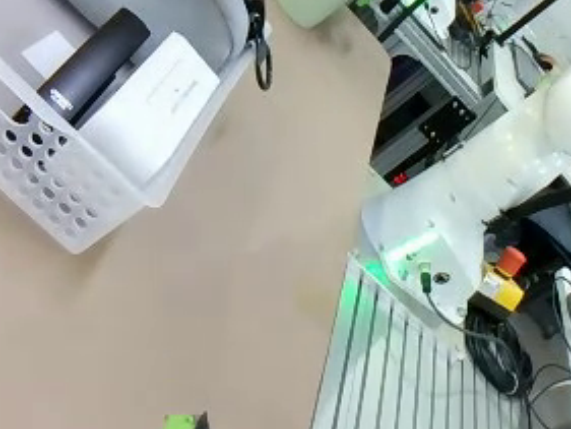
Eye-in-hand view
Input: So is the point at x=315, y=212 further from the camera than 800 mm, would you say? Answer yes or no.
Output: no
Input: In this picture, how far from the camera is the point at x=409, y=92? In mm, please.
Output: 1850 mm
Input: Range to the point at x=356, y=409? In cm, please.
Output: 78.2 cm
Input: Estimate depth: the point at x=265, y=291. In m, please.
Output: 0.539 m
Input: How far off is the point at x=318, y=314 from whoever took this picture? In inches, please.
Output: 22.6 in
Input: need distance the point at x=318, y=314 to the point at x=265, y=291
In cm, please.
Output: 5.7 cm
